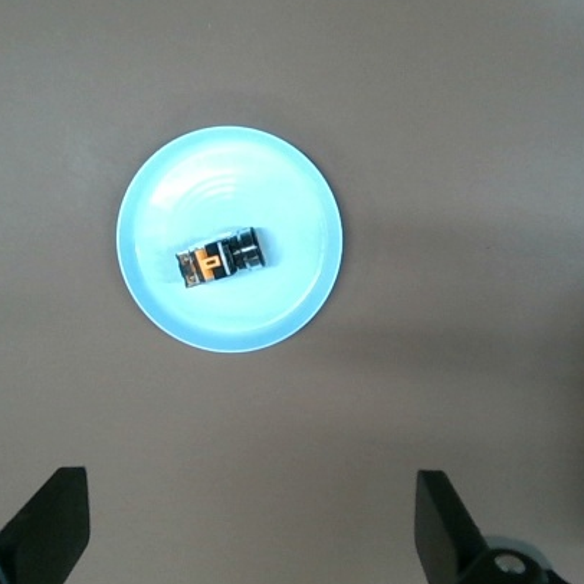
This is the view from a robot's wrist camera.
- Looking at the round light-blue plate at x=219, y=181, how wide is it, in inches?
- about 7.3 inches
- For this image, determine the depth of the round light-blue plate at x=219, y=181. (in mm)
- about 463 millimetres
